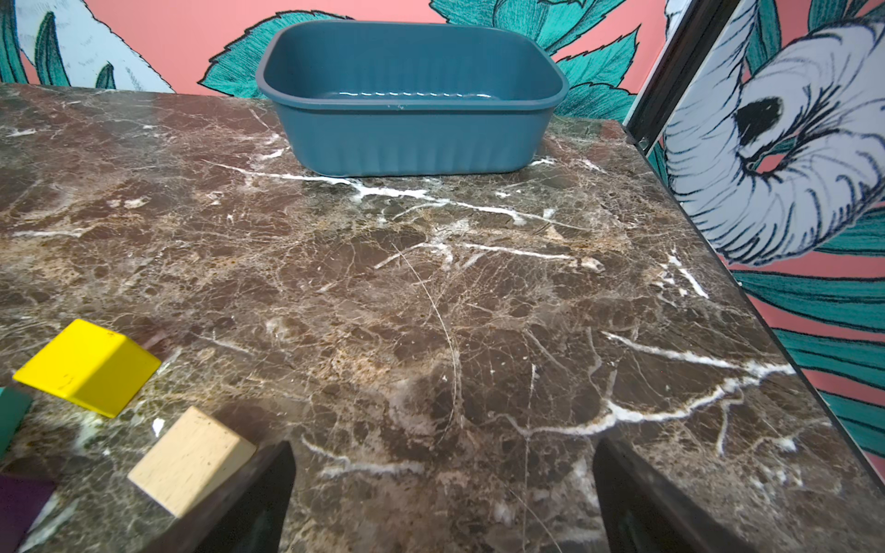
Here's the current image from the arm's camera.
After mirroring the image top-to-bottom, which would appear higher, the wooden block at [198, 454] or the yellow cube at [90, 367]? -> the wooden block
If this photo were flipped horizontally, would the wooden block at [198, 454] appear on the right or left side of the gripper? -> right
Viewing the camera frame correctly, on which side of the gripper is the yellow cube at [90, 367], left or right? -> left
